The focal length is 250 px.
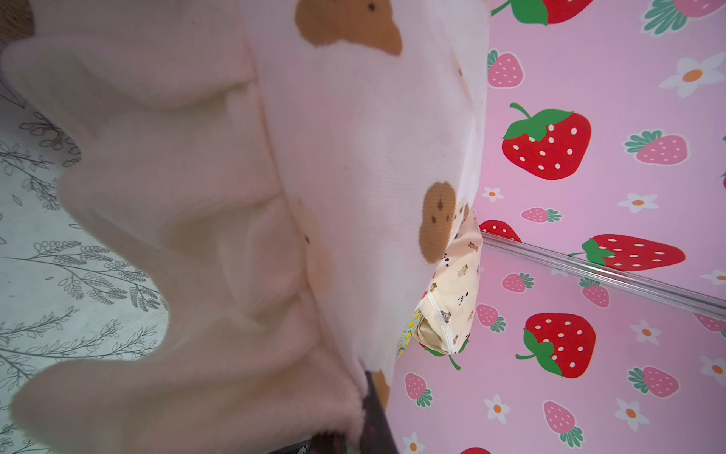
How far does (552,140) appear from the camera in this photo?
21.82 inches

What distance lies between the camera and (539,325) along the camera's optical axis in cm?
75.1

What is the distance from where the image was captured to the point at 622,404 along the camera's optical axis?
0.626 metres

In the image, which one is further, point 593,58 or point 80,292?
point 593,58

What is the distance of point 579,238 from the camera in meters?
0.717

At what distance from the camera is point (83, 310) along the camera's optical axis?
0.560 ft

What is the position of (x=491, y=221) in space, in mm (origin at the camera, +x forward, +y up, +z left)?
(852, 39, -456)

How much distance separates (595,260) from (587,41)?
0.594 m

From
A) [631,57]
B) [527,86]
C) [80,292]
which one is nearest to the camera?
[80,292]

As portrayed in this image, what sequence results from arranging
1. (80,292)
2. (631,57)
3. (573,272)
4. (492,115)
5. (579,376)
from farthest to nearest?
1. (573,272)
2. (579,376)
3. (492,115)
4. (631,57)
5. (80,292)

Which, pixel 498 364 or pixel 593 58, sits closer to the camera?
pixel 593 58

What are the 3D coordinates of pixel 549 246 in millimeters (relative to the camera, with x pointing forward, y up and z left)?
(801, -39, -611)

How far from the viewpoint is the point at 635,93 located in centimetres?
42.5

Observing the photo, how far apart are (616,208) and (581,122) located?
0.246 metres

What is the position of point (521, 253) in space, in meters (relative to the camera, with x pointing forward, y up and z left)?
(0.852, -0.064, -0.556)

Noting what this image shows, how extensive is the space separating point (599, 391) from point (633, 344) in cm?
15.4

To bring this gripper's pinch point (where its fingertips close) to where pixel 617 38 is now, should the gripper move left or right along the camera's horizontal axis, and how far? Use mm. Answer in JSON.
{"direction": "right", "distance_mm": 401}

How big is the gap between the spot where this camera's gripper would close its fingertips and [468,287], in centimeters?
52.4

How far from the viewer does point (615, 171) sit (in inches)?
21.06

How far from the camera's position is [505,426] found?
0.669 m

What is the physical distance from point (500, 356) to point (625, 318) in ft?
1.146

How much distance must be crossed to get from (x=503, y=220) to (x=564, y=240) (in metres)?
0.167

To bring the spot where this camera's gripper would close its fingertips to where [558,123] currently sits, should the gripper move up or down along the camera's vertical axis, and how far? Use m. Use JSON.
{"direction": "up", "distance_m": 0.263}

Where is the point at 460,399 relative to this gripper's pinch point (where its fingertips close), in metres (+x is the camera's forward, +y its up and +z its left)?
(0.627, -0.392, -0.298)

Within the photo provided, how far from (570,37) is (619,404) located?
0.790 metres

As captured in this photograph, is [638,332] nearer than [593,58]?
No

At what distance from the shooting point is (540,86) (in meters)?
0.488
